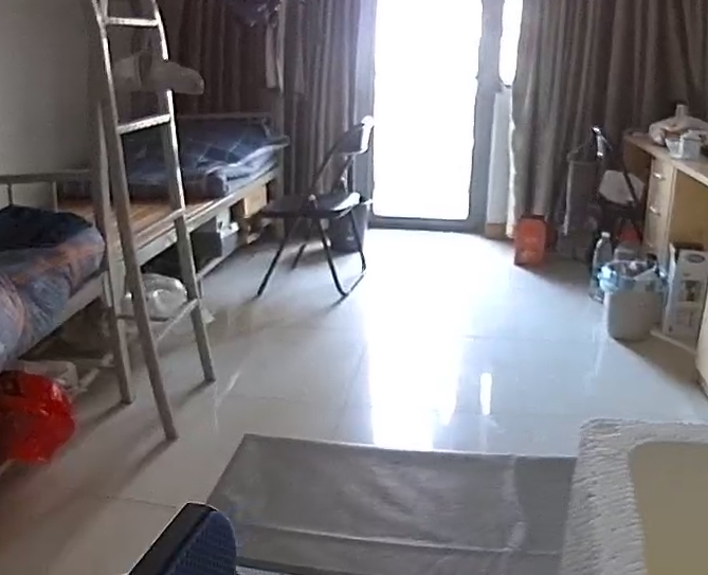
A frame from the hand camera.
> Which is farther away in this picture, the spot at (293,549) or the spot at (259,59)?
the spot at (259,59)
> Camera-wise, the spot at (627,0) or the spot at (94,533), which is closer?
the spot at (94,533)
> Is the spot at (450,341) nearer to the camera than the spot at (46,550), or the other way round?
the spot at (46,550)
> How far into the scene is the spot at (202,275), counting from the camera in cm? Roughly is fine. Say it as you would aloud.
three hundred sixteen centimetres
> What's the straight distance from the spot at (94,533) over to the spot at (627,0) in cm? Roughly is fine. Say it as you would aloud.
three hundred fifty-seven centimetres
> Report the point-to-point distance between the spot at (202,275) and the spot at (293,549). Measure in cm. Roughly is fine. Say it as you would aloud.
two hundred eighty-four centimetres
